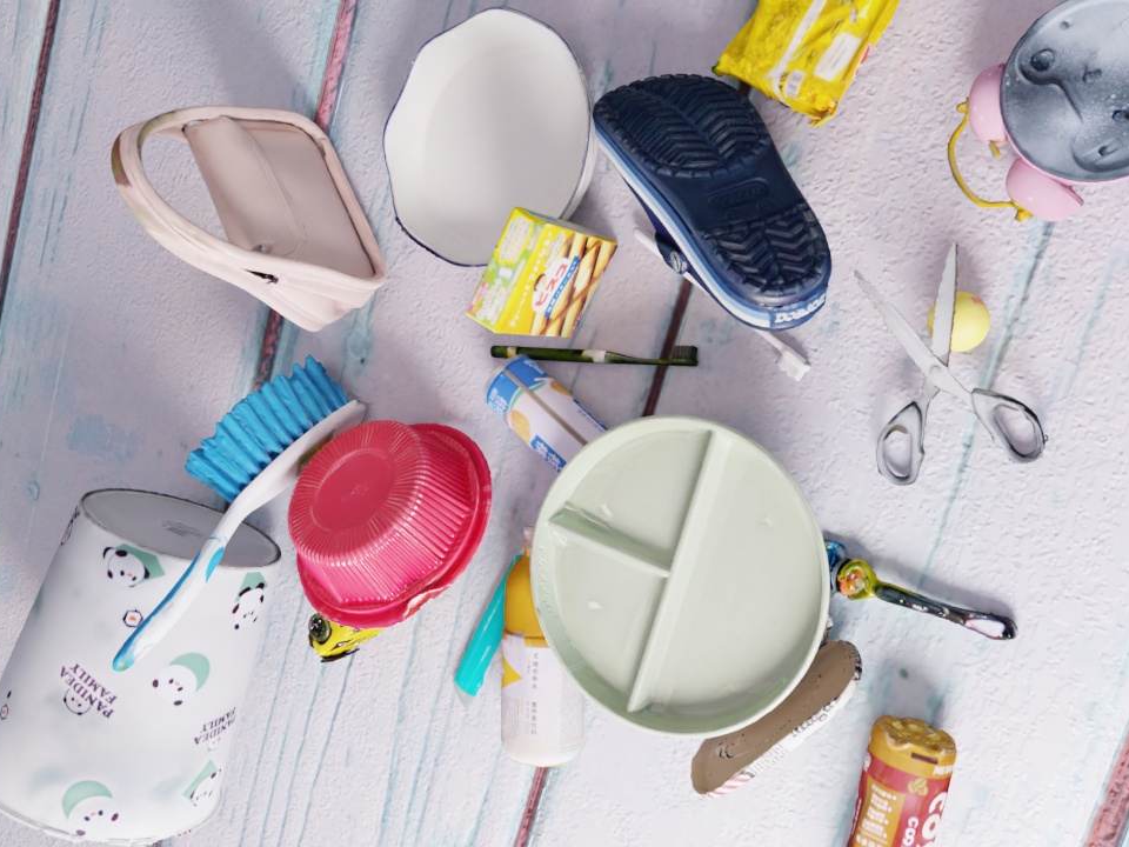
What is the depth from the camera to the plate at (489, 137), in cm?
88.9
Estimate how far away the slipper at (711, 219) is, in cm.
78.4
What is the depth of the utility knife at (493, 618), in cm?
91.3
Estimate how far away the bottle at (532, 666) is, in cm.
86.7
